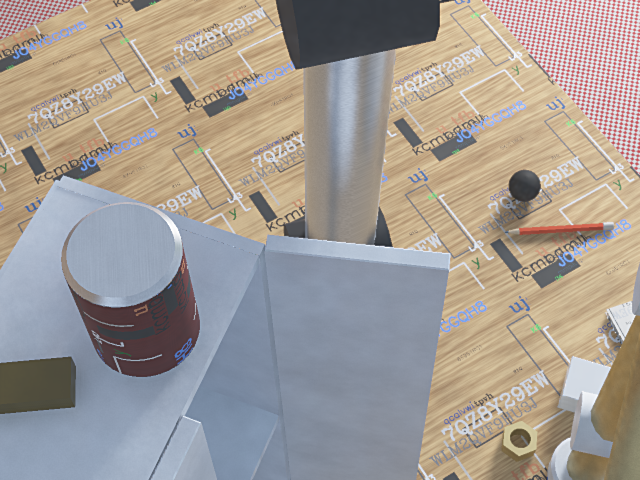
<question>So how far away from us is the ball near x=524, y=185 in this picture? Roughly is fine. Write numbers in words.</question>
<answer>One hundred fifty-three centimetres.</answer>
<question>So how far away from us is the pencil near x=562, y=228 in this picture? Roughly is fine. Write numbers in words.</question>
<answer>One hundred fifty-three centimetres.</answer>
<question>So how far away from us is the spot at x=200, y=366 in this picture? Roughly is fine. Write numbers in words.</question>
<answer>Seventy-nine centimetres.</answer>
